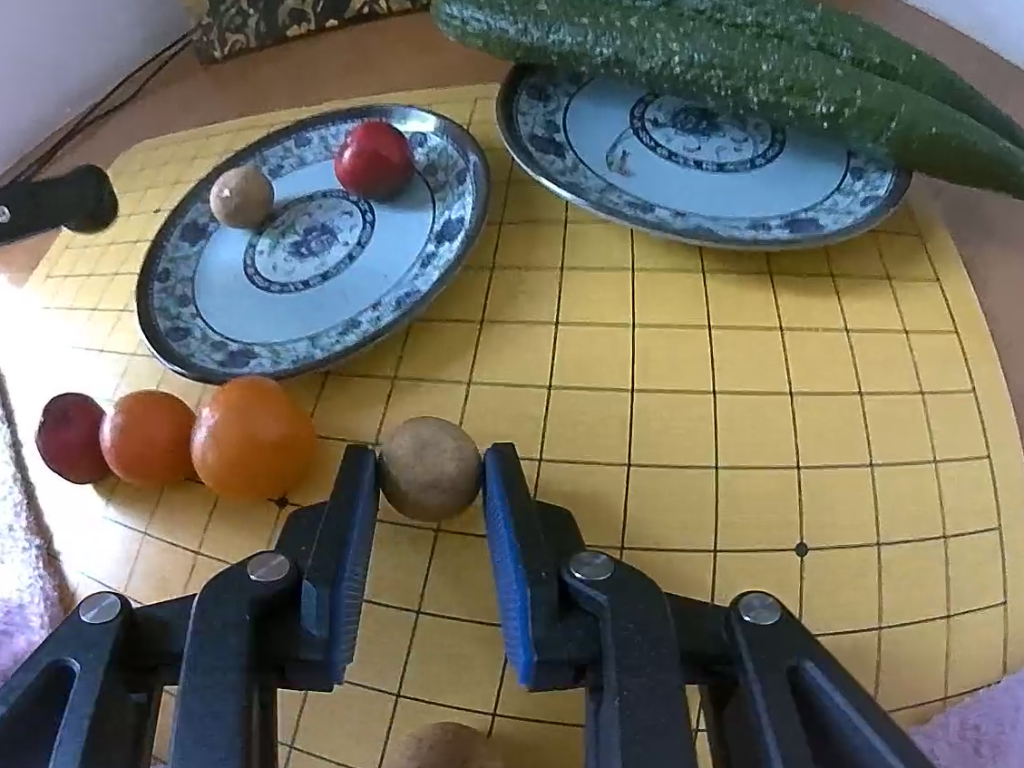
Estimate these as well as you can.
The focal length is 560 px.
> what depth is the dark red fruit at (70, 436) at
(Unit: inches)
6.1in.
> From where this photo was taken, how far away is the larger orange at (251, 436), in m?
0.137m.
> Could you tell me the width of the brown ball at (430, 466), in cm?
2.1cm.
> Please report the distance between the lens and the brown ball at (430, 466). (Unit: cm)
10.9cm.
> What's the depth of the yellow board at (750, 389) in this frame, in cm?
13.7cm.
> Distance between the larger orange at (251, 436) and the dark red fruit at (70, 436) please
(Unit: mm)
77mm.
